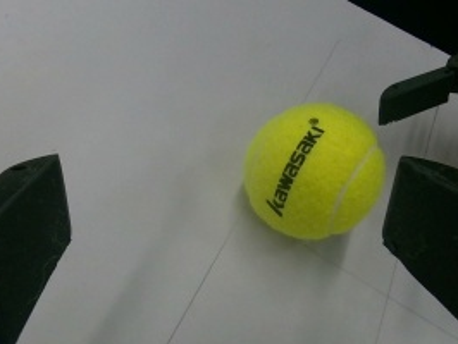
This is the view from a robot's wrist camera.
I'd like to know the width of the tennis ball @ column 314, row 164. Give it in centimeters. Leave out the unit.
6.2
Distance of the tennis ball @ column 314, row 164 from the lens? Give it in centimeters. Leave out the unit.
15.8
